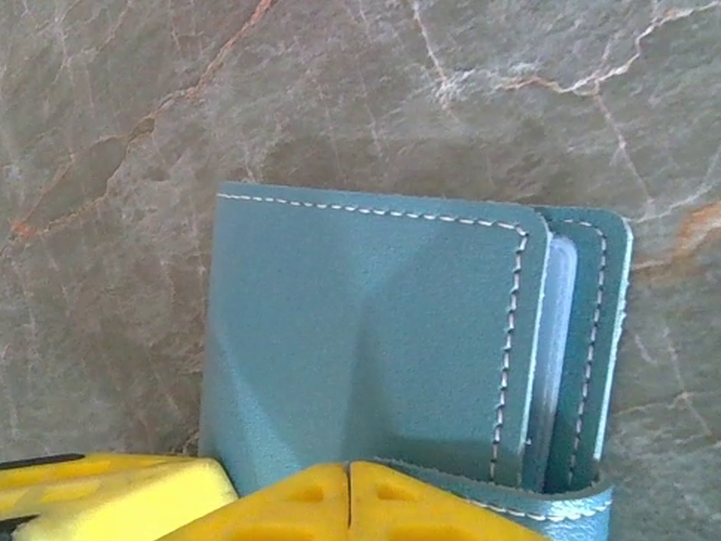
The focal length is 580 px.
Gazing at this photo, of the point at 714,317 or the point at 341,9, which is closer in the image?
the point at 714,317

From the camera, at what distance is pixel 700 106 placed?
0.295ft

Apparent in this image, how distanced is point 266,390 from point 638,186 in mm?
75

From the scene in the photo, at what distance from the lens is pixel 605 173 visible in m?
0.097

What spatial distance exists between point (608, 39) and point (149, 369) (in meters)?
0.131

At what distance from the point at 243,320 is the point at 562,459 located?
6.4cm

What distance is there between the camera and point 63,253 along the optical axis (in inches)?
6.92

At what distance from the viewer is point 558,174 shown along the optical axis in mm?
101

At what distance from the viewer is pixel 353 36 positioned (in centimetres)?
12.3

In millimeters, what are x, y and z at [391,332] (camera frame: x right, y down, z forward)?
(5, 10, 96)

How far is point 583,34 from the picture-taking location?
99 mm

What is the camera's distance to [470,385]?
0.089 metres

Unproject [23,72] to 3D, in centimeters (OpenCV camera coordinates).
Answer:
(-11.1, -6.5, 18.8)

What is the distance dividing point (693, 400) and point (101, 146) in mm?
158

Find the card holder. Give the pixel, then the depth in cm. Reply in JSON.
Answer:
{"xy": [363, 354], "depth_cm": 9.9}

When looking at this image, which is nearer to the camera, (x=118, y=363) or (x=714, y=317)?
(x=714, y=317)

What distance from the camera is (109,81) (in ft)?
0.541

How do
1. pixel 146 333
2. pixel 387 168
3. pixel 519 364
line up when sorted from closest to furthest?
pixel 519 364, pixel 387 168, pixel 146 333
